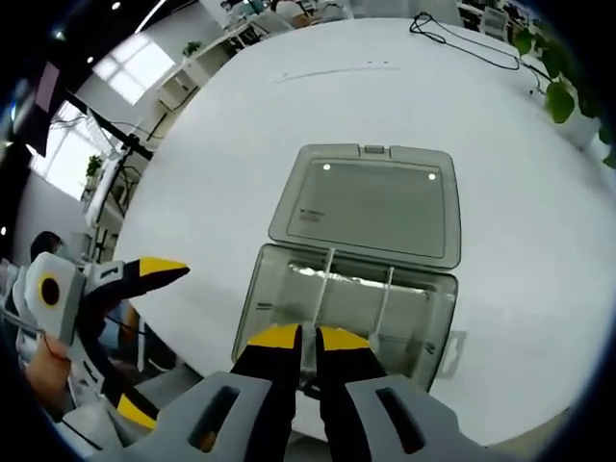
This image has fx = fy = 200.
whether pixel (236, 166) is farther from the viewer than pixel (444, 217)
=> Yes
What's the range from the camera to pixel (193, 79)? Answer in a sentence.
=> Pixel (193, 79) sits about 243.0 centimeters away.
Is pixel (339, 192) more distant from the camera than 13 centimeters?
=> Yes
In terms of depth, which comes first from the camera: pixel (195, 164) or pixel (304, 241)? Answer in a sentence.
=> The nearer one is pixel (304, 241).
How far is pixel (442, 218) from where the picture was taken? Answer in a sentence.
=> I'd say 14.6 centimeters.
